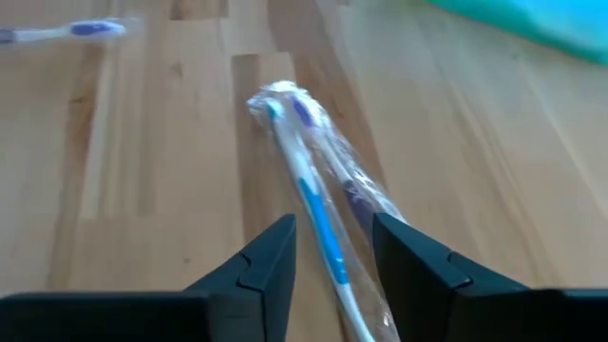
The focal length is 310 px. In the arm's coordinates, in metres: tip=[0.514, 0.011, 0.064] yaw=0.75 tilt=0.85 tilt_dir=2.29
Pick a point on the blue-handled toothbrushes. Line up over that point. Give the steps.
Blue-handled toothbrushes: at (318, 233)
Spot straight below the gripper: (327, 260)
Error right in the image ≈ -0.005 m
Error up in the image ≈ 0.014 m
Image right, in the arm's axes = (cos(yaw), sin(yaw)) = (cos(0.75), sin(0.75)) = (0.732, 0.682)
Image up, in the arm's axes = (-sin(yaw), cos(yaw)) = (-0.682, 0.732)
Move = error right × image right + error up × image up = -0.005 × (0.732, 0.682) + 0.014 × (-0.682, 0.732) = (-0.013, 0.007) m
Target = tip + move = (0.514, 0.011) + (-0.013, 0.007) = (0.501, 0.018) m
Distance to move = √((-0.013)² + 0.007²) = 0.015 m
Lined up to begin with (within 0.02 m)? 0.015 < 0.02, so yes
